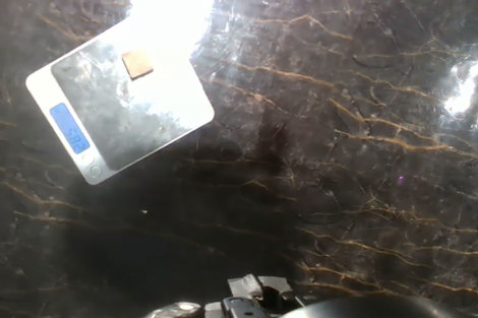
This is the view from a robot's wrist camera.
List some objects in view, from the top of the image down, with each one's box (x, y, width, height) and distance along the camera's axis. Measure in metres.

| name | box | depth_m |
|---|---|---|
| silver digital scale | [26, 17, 189, 168] | 0.387 |
| brown square block | [122, 50, 32, 30] | 0.370 |

